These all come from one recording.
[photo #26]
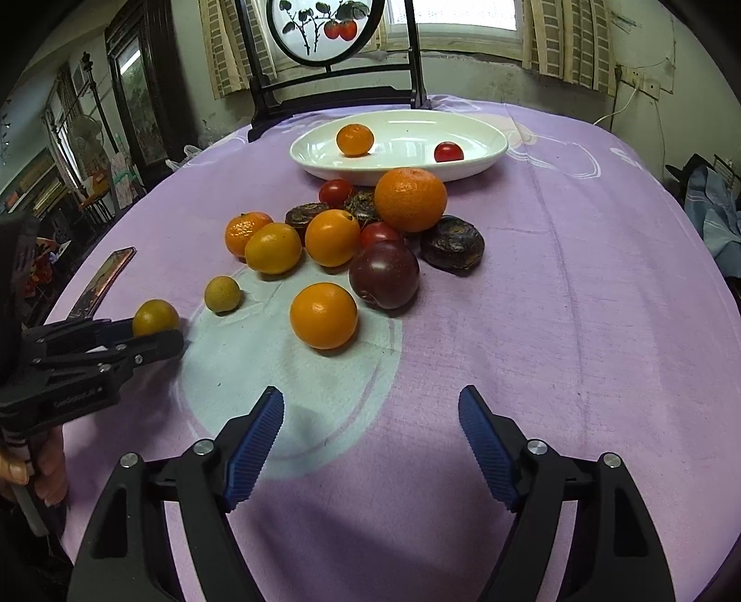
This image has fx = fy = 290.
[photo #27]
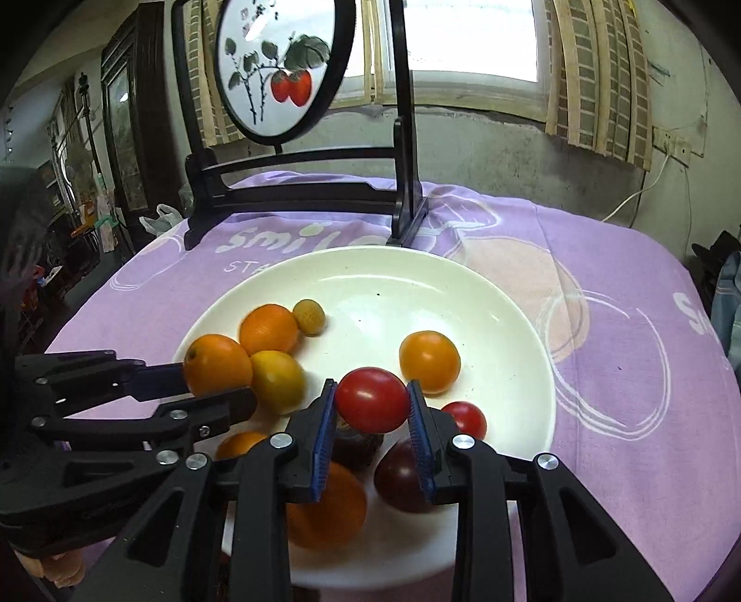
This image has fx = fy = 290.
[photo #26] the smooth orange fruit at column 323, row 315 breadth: 35 mm
